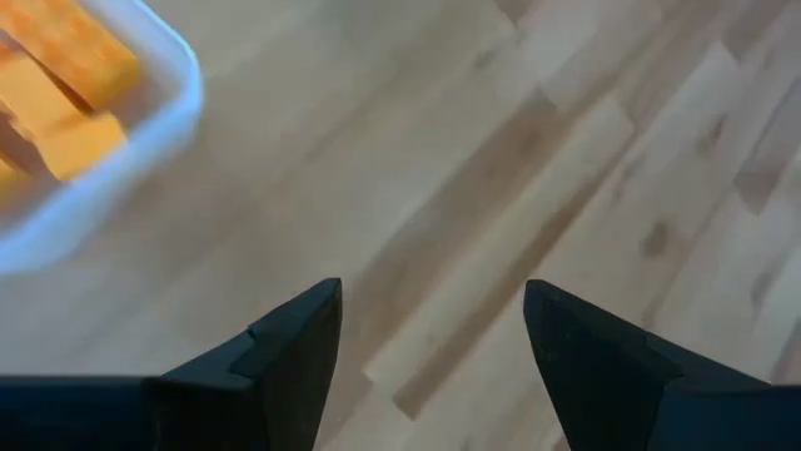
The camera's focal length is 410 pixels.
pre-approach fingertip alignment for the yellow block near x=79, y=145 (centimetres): left by 15.3, then up by 2.9
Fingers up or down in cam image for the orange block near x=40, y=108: up
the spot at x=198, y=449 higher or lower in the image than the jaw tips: lower
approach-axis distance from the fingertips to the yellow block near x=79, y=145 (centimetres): 8.2
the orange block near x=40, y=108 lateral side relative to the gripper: left
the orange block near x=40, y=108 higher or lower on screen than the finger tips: higher
